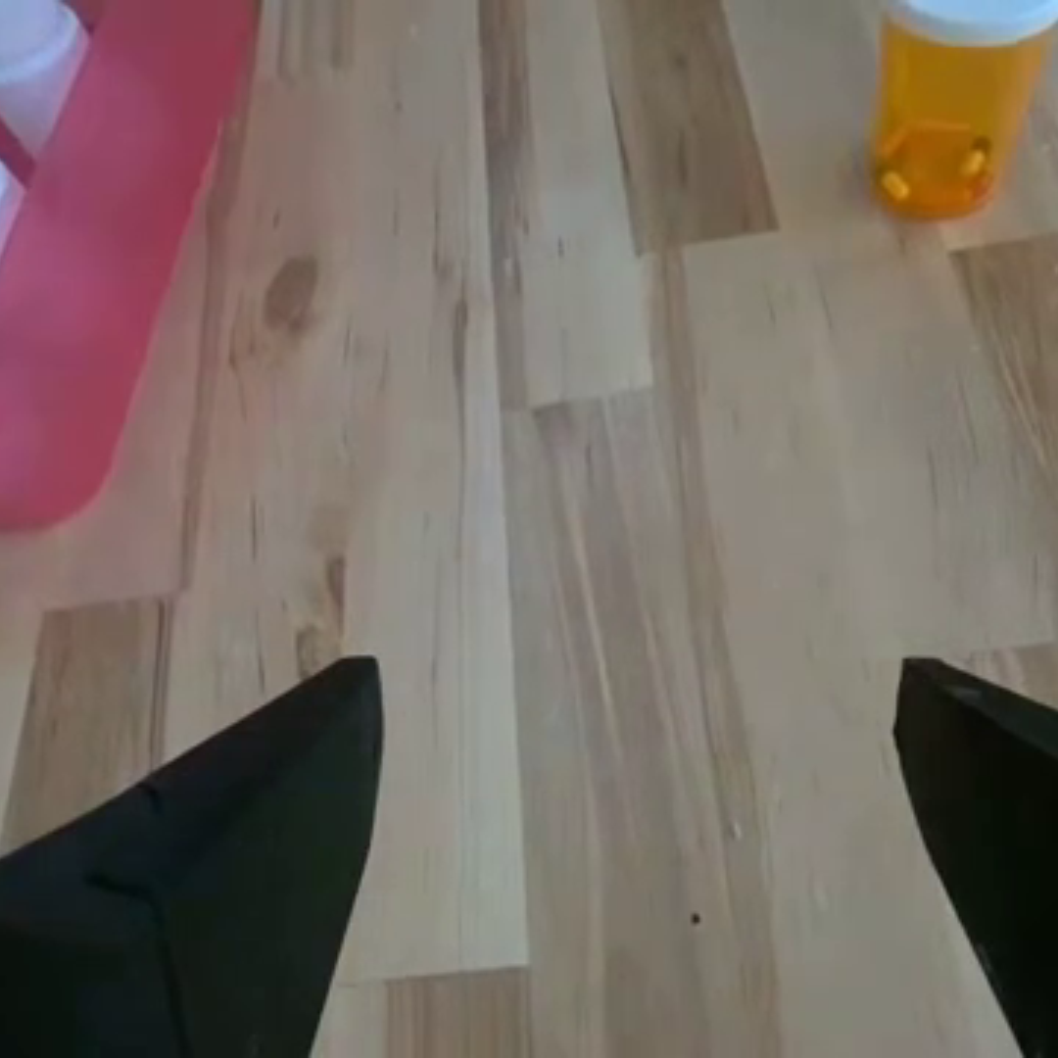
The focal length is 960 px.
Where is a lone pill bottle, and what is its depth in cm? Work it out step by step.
Location: (956, 107)
Edge pixels: (875, 102), (1025, 112)
Size in pixels = sqrt((1025 - 875)^2 + (112 - 102)^2) = 150 px
Physical size ≈ 3.8 cm
Distance from the camera = focal length * physical size / size in pixels = 960 * 3.8 / 150 = 24.3 cm
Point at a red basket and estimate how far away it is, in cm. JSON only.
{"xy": [110, 351], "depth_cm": 28.4}
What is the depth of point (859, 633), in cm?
22.5
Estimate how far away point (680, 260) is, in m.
0.287
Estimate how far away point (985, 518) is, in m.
0.233
